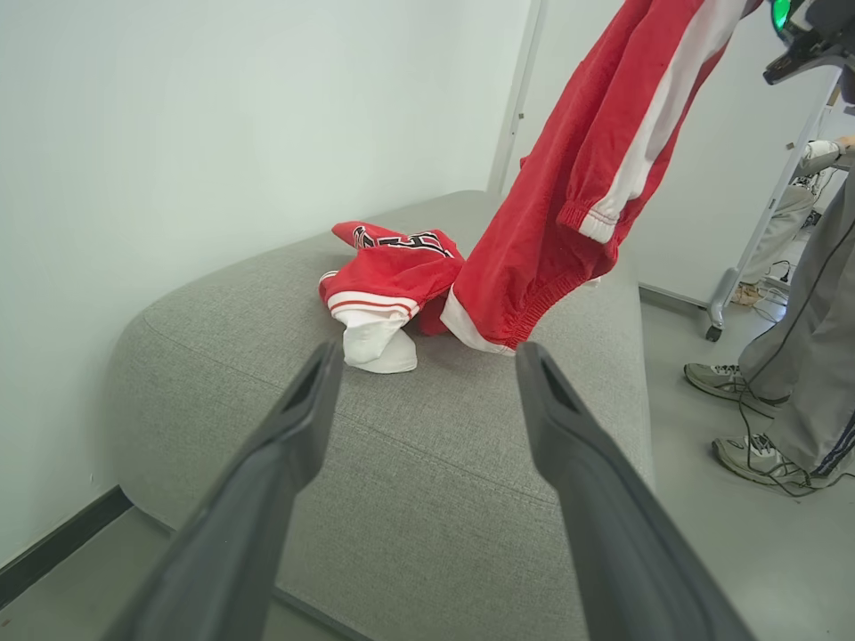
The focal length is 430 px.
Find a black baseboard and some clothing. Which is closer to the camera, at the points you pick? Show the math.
Black baseboard: at (24, 572), depth ≈ 45.0 cm
Clothing: at (594, 166), depth ≈ 25.8 cm
Depths: 25.8 < 45.0
Answer: clothing
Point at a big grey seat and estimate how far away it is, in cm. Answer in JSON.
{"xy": [428, 553], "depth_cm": 33.7}
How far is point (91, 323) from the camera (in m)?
0.440
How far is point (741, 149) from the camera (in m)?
1.371
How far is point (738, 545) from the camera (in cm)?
72.3
